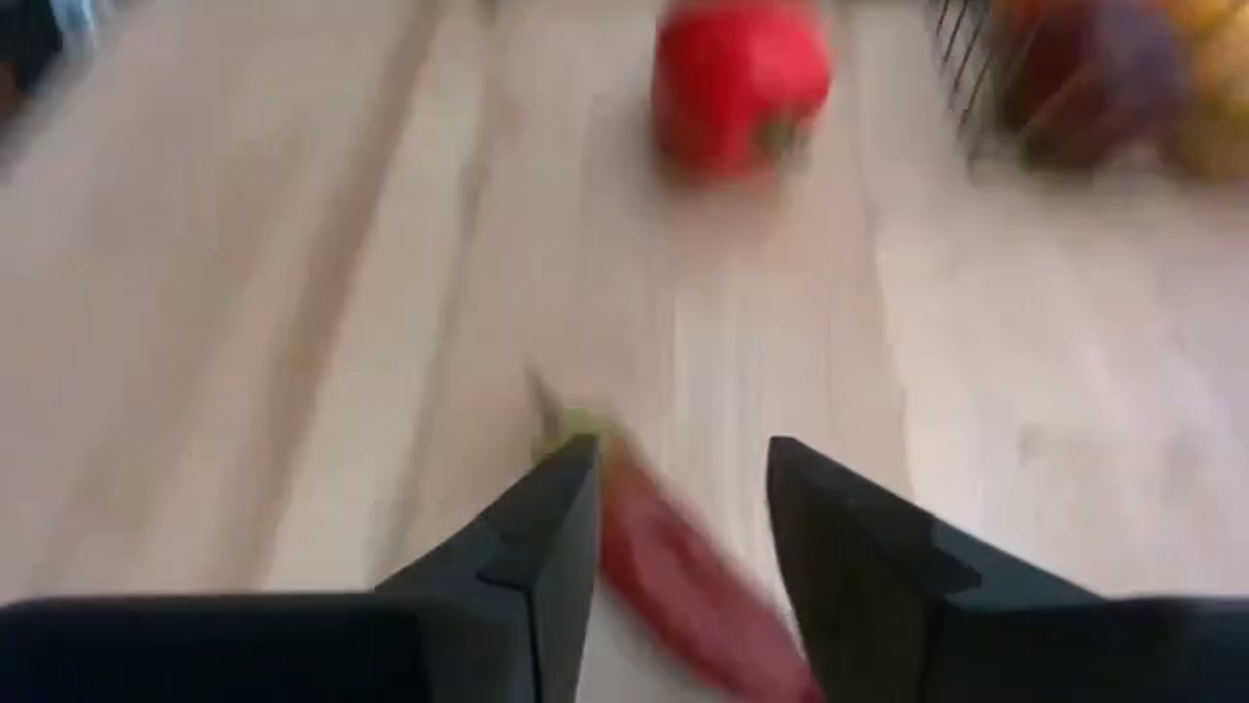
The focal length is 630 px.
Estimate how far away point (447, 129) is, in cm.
32.8
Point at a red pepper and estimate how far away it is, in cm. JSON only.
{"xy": [742, 79], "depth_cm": 26.2}
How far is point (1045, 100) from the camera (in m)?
0.310
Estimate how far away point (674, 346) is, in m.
0.270
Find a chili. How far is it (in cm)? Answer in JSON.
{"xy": [664, 567], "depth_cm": 19.2}
